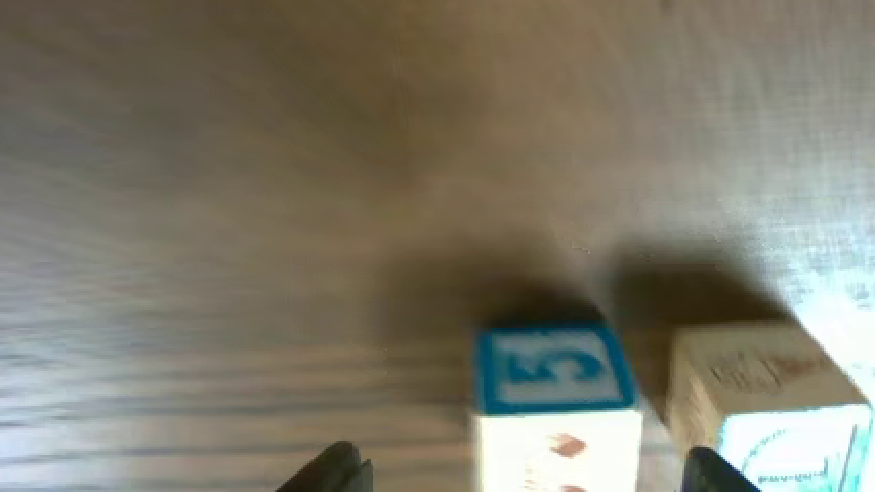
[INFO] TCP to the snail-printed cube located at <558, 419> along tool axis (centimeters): 2.0
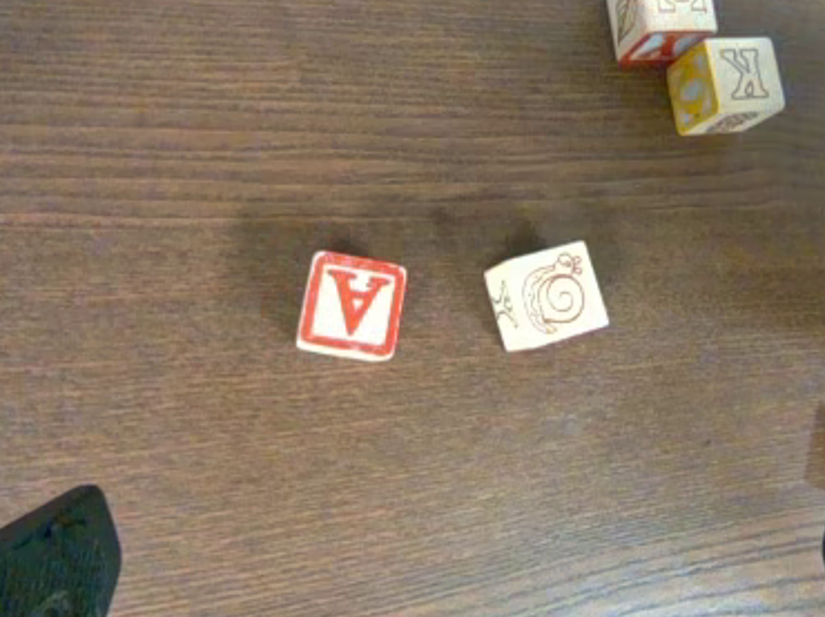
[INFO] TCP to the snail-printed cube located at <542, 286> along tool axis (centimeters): 14.6
